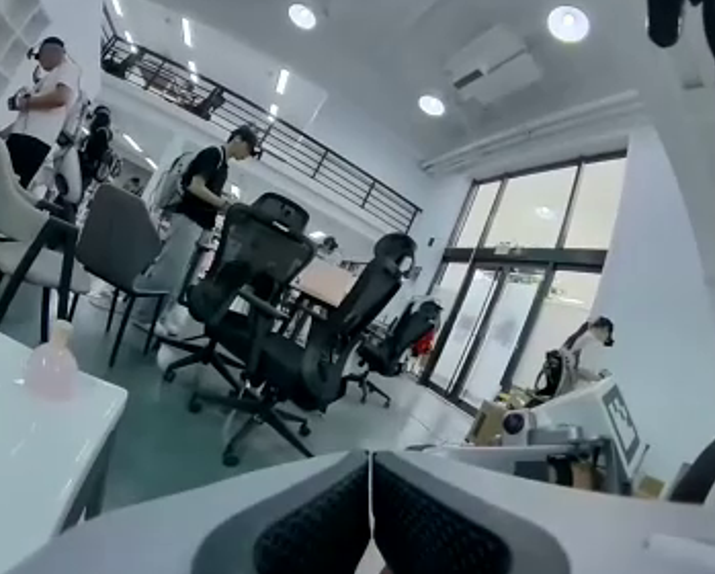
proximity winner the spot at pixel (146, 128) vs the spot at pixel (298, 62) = spot at pixel (146, 128)
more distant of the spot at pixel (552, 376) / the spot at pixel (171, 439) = spot at pixel (552, 376)
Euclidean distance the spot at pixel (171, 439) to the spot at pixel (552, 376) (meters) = 2.5
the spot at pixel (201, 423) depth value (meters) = 1.3
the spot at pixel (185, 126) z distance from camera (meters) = 5.1
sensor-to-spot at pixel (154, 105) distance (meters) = 4.8
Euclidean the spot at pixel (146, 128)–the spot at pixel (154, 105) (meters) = 0.5
